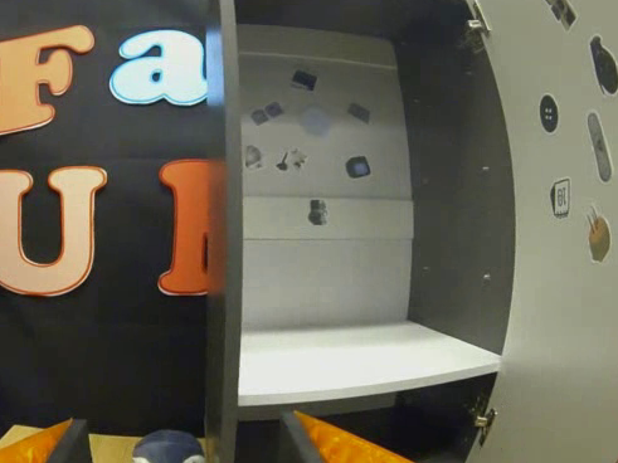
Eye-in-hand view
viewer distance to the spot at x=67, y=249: 0.71 meters
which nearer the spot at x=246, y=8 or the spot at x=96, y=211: the spot at x=246, y=8
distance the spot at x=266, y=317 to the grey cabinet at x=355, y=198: 0.28 meters
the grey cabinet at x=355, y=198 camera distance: 0.71 meters
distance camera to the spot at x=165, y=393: 0.76 meters
